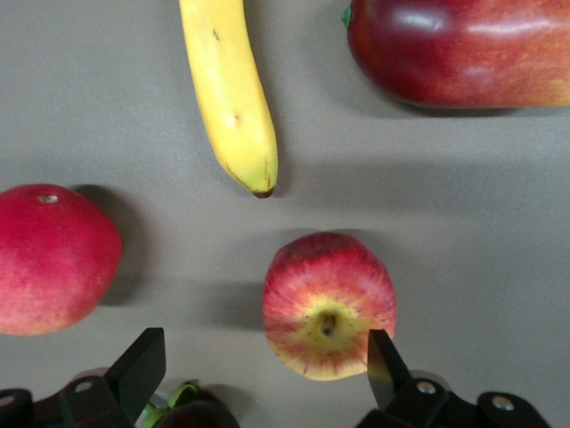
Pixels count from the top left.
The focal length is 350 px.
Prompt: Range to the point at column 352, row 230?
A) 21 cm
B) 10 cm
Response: A

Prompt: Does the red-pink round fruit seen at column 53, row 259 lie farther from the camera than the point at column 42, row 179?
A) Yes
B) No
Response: B

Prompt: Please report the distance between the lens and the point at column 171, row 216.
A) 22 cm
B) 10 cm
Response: A

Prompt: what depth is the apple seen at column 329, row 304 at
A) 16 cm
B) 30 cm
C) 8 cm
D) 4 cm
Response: A

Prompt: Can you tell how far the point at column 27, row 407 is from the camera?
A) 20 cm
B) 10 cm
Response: B

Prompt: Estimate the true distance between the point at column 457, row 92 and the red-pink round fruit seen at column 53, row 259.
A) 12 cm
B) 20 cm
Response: B

